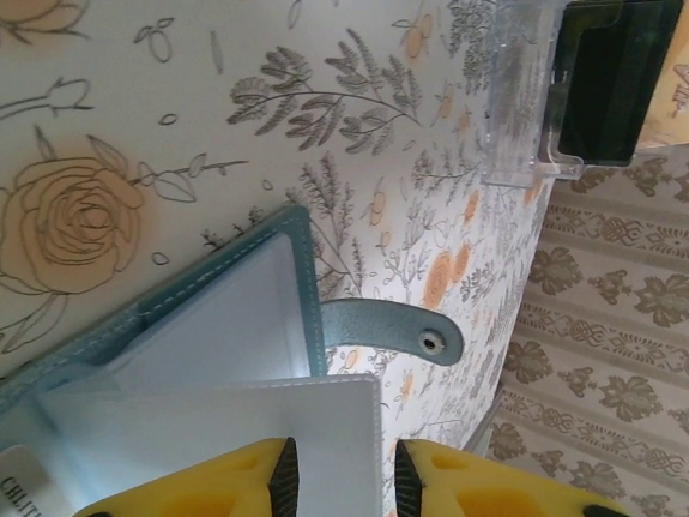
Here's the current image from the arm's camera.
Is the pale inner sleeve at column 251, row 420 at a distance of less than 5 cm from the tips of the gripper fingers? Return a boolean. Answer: true
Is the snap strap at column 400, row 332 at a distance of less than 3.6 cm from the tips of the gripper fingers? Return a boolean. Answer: false
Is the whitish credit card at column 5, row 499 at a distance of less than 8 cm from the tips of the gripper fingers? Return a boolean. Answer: true
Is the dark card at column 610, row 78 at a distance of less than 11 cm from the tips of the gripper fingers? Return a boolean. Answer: false
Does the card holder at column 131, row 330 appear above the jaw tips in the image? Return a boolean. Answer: true
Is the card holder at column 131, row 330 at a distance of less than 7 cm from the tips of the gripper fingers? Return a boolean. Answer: true
